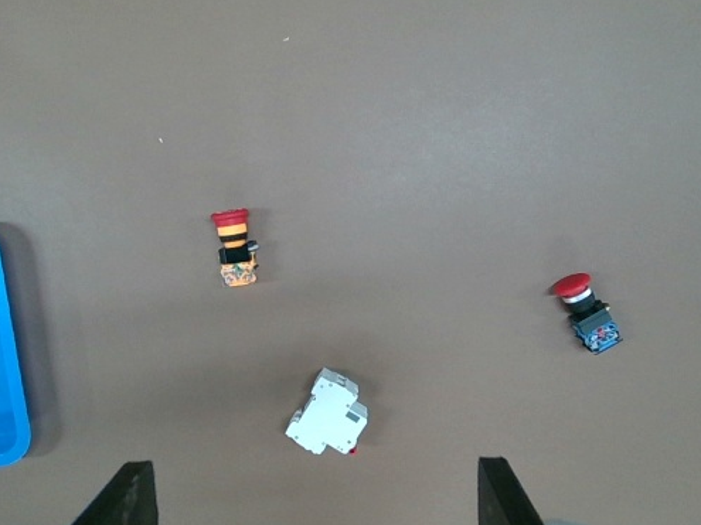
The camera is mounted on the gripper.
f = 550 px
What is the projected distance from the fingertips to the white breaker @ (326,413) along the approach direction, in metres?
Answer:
0.386
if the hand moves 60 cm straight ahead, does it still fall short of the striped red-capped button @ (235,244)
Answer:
Nope
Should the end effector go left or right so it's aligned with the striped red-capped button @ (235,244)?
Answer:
left
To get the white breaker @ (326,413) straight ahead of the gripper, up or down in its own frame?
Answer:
down
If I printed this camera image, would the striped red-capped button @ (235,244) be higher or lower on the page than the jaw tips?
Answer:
Higher
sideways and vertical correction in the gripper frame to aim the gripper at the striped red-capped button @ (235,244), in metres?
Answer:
0.104 to the left / 0.040 up
